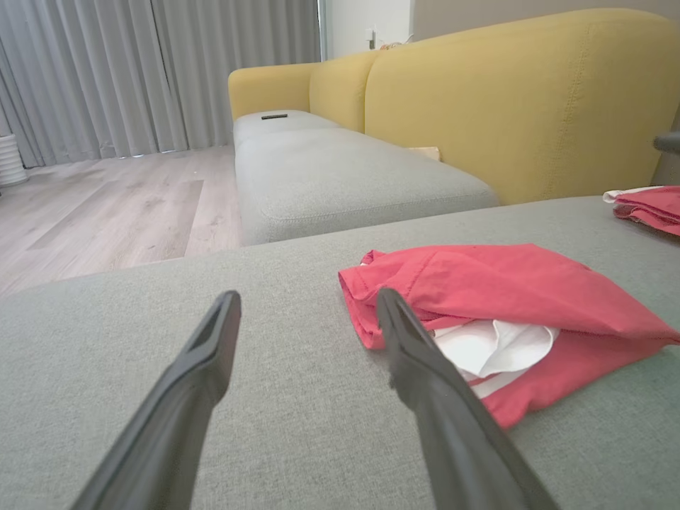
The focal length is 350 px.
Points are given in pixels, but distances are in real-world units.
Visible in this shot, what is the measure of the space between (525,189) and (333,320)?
68.0 centimetres

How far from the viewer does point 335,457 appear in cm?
20.1

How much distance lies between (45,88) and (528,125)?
4.013 meters

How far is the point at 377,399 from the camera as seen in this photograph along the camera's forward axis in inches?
9.26

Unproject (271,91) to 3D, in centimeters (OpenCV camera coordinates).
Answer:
(-53.5, -127.8, 269.5)

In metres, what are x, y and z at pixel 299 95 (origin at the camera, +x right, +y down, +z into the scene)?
(-0.317, -1.250, 2.728)

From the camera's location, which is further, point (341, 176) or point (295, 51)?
point (295, 51)

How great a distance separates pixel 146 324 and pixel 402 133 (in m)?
1.222

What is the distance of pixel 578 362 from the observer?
0.825 feet

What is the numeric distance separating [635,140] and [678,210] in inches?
16.08

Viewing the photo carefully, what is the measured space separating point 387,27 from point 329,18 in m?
1.306

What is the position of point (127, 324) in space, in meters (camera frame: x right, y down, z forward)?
(-0.205, 0.066, 0.310)

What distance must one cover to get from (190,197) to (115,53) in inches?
86.33

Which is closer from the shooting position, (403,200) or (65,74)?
(403,200)

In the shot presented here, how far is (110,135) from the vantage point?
324.5cm

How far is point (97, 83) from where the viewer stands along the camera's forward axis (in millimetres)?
3036

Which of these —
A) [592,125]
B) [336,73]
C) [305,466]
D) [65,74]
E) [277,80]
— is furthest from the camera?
[65,74]

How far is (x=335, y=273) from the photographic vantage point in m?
0.378

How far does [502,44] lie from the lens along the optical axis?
83.9 centimetres

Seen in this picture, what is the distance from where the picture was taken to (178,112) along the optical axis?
3350 mm

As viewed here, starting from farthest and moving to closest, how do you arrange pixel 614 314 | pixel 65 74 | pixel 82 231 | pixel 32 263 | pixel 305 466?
pixel 65 74 > pixel 82 231 > pixel 32 263 > pixel 614 314 > pixel 305 466

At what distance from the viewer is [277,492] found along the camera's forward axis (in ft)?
0.602

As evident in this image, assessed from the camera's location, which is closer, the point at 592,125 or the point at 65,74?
the point at 592,125
